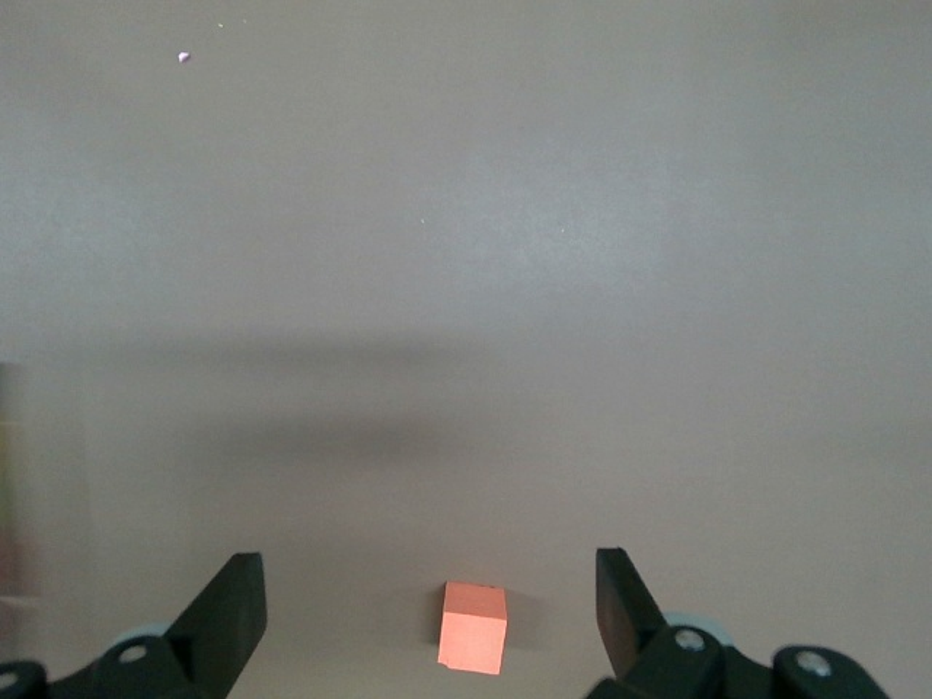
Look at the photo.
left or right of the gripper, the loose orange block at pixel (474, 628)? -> Hmm, right.
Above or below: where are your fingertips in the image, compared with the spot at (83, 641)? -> In the image, the fingertips are above the spot at (83, 641).
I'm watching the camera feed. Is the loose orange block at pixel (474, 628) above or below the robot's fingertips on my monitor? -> The loose orange block at pixel (474, 628) appears below the robot's fingertips in the image.
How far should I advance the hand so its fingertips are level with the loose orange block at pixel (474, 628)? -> The loose orange block at pixel (474, 628) is 0.354 m ahead.
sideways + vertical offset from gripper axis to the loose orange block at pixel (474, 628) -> Aligning the claw with the loose orange block at pixel (474, 628) in gripper coordinates takes 0.019 m to the right and 0.252 m down.
